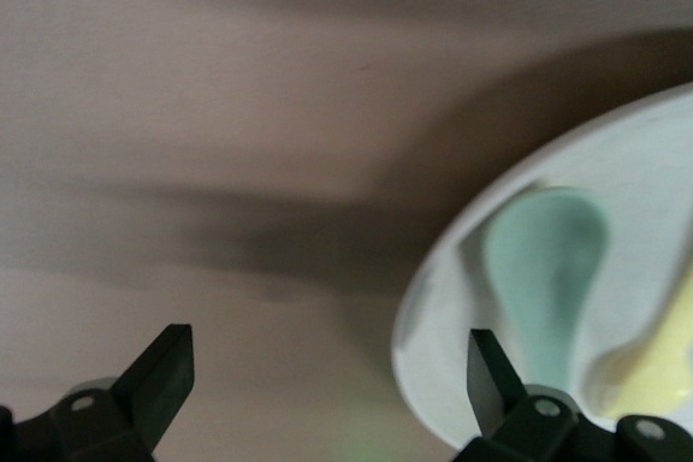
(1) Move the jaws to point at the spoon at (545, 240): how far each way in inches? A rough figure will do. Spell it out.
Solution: Right: three inches and up: two inches.
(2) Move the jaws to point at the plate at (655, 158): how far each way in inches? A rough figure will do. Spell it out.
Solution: Right: four inches and up: three inches.
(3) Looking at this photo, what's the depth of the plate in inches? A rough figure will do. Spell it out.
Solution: Five inches.
